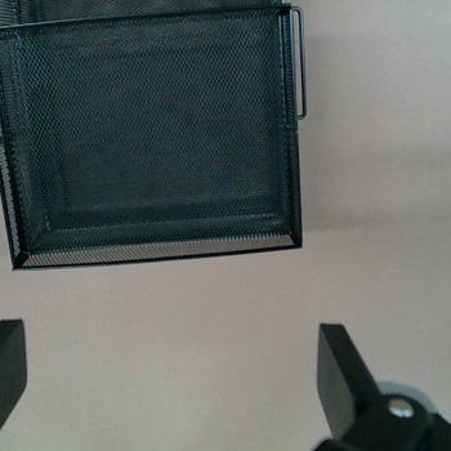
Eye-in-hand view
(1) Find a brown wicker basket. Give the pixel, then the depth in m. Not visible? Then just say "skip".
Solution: skip
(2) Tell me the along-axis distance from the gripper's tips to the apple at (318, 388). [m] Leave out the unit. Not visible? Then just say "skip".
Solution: skip
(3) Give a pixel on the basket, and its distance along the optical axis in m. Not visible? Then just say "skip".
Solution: (143, 61), 0.530 m
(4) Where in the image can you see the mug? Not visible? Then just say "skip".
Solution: skip
